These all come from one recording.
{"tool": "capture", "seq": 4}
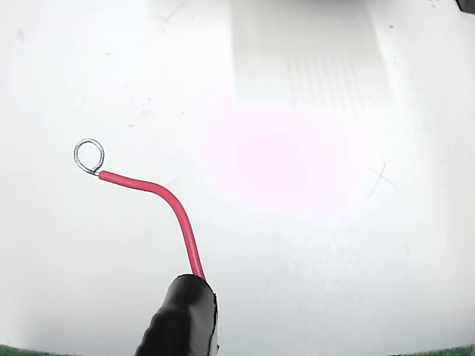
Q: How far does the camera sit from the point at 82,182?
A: ~255mm
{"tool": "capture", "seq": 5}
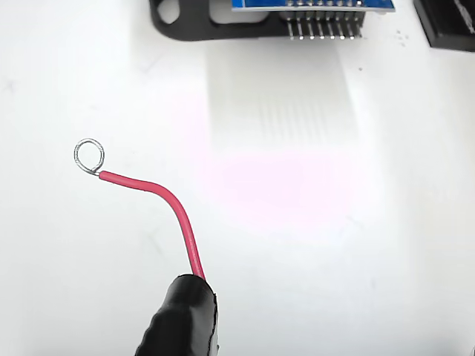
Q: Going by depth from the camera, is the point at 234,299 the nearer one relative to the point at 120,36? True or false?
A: True
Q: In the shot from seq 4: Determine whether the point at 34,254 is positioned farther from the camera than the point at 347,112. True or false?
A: False
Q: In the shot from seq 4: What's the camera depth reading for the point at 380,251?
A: ~243mm
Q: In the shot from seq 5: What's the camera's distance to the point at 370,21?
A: ~352mm
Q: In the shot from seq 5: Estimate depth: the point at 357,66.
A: ~331mm
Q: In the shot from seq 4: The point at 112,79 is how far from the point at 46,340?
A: ~152mm
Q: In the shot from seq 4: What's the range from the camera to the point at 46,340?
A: ~219mm
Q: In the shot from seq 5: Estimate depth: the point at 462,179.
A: ~295mm
